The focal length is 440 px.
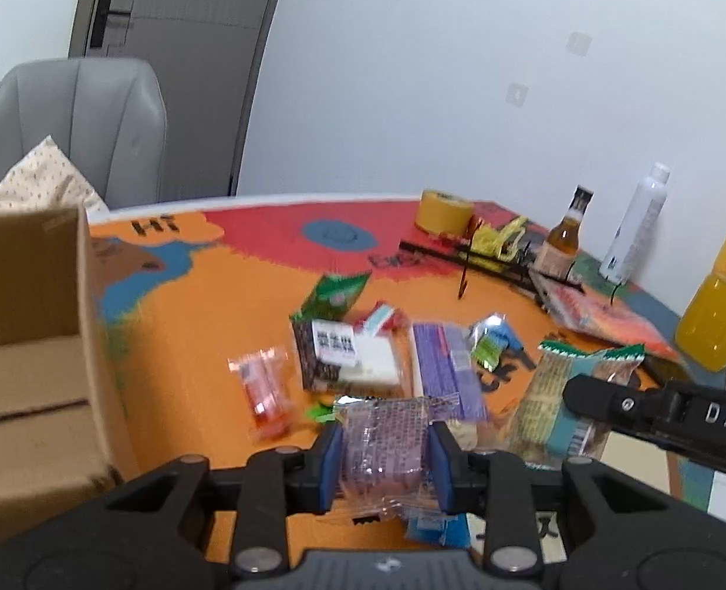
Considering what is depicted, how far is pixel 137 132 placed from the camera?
2.712 ft

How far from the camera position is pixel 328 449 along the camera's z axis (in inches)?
4.53

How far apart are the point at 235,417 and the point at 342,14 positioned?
4.984 ft

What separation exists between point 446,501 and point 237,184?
2160 millimetres

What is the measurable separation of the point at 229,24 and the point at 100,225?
1.646 m

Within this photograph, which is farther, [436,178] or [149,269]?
[436,178]

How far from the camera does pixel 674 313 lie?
2.237 ft

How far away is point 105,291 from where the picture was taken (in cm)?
32.6

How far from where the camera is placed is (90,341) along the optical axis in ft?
0.463

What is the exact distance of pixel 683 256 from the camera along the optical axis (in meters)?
0.680

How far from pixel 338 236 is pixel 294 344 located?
0.779ft

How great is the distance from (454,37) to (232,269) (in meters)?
0.967

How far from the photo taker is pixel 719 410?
0.097 meters

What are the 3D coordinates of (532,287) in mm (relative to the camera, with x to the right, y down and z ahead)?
(212, -12, 521)

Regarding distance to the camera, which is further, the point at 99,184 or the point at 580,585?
the point at 99,184

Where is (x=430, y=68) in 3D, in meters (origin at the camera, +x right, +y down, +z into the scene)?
(0.178, -0.632, 1.087)

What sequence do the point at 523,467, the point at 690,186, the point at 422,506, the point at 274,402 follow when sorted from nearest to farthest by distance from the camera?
1. the point at 523,467
2. the point at 422,506
3. the point at 274,402
4. the point at 690,186

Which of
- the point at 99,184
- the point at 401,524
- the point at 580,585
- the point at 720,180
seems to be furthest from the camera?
the point at 99,184

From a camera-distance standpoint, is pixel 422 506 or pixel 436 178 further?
pixel 436 178

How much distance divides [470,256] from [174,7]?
169.0cm

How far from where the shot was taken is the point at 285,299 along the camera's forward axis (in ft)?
1.252

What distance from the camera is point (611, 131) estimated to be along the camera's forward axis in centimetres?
75.5

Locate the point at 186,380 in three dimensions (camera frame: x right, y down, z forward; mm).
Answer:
(-117, 55, 269)
